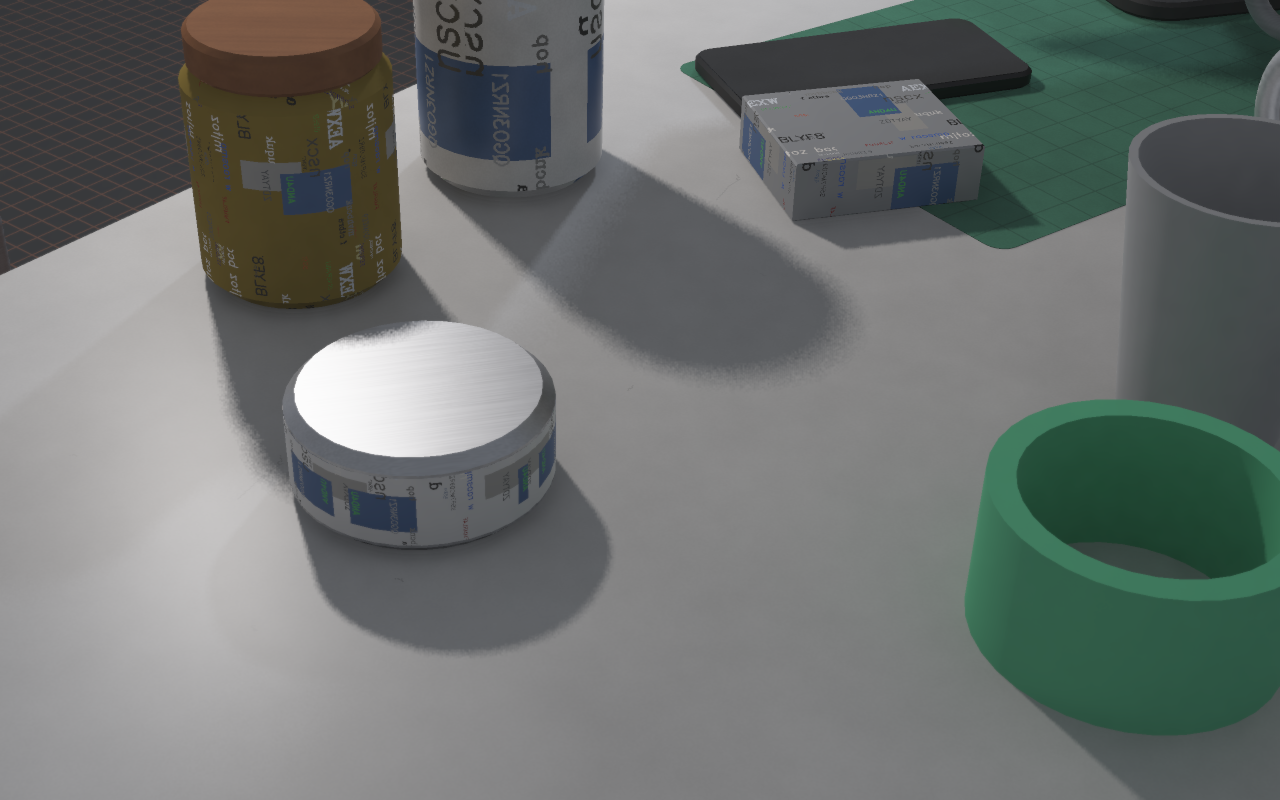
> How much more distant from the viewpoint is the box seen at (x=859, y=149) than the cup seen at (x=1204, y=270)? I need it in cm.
18
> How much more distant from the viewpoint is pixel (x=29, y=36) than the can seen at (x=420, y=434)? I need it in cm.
238
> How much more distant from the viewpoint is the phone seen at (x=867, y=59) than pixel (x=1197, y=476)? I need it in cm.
31
